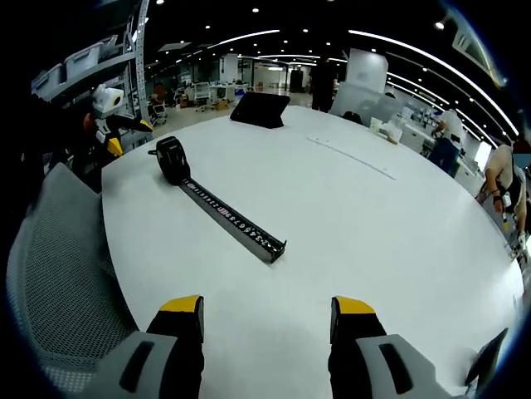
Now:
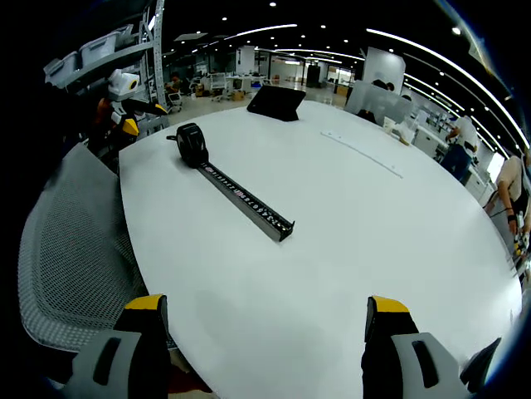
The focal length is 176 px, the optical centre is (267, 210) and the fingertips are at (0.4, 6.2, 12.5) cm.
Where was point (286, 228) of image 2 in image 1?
[277, 248]
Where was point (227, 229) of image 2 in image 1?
[213, 252]
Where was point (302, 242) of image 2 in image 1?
[295, 261]
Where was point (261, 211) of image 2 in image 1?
[249, 231]
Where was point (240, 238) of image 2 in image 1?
[227, 262]
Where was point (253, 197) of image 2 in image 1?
[239, 215]
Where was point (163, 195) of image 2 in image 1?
[145, 217]
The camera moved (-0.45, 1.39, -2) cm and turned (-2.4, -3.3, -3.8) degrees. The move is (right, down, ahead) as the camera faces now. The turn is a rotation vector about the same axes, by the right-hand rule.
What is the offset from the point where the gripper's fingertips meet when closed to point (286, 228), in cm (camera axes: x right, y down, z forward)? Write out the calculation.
Same point in image 1: (277, 248)
Lens distortion: small
Without the rotation = (277, 248) rotated by (2.4, 3.3, 3.8) degrees = (285, 241)
Disparity in y = 241 - 228 = 13 px
Pixels from centre = 241 - 210 = 31 px
Depth = (focal length · move down - pixels from centre · move ahead) / disparity = (176 · 1.39 - 31 · (-2)) / 13 = (244.64 - (-62)) / 13 = 306.64 / 13 = 23.6 cm
Right of the camera = (x - centre x) · depth / focal length = (286 - 267) · 23.6 / 176 = 2.5 cm
Down from the camera = (y - centre y) · depth / focal length = (228 - 210) · 23.6 / 176 = 2.4 cm
From the fingertips = (right, down, depth) - fingertips = (2.5, 2.4, 23.6) - (0.4, 6.2, 12.5) = (2.1, -3.8, 11.1) cm
Between the fingers? no
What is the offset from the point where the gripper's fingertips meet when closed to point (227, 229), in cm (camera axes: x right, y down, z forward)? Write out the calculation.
Same point in image 1: (213, 252)
Lens distortion: too large to triangulate
Estimated depth ≈ 23.3 cm
Right of the camera = (x - centre x) · depth / focal length = (227 - 267) · 23.3 / 176 = -5.3 cm
Down from the camera = (y - centre y) · depth / focal length = (229 - 210) · 23.3 / 176 = 2.5 cm
From the fingertips = (right, down, depth) - fingertips = (-5.3, 2.5, 23.3) - (0.4, 6.2, 12.5) = (-5.7, -3.7, 10.8) cm
Between the fingers? no
